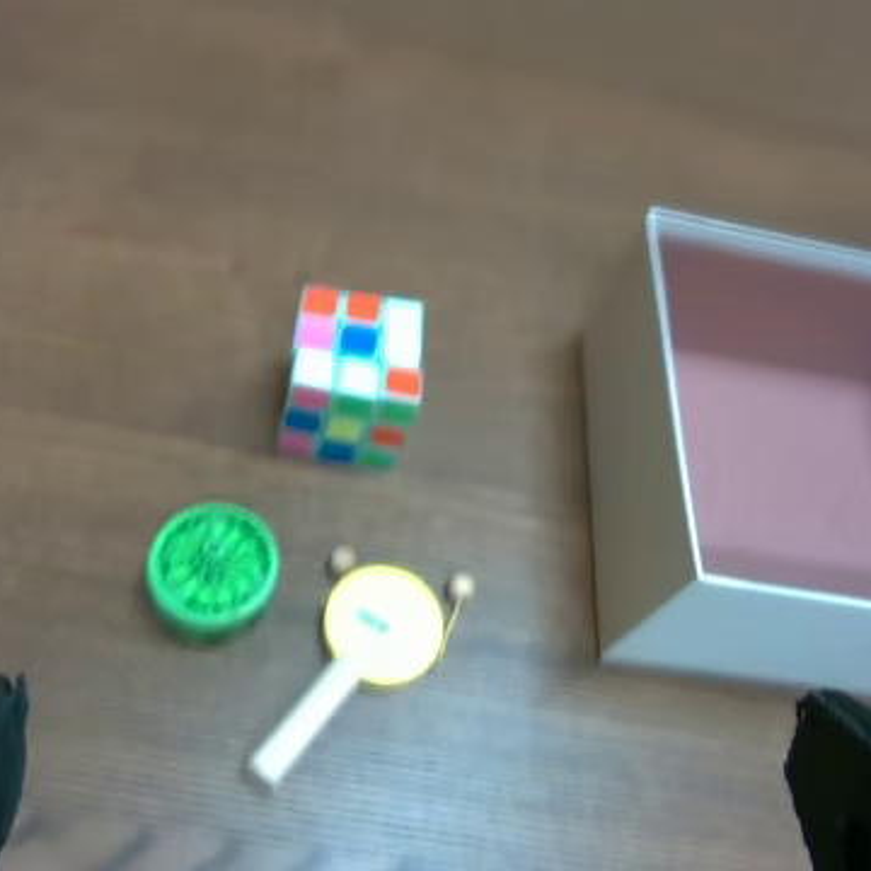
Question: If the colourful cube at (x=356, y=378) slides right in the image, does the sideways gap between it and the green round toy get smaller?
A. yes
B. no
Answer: B

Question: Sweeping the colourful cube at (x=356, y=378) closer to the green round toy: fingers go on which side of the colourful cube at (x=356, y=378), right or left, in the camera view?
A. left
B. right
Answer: B

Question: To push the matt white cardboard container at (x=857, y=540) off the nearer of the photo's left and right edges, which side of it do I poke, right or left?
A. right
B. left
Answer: B

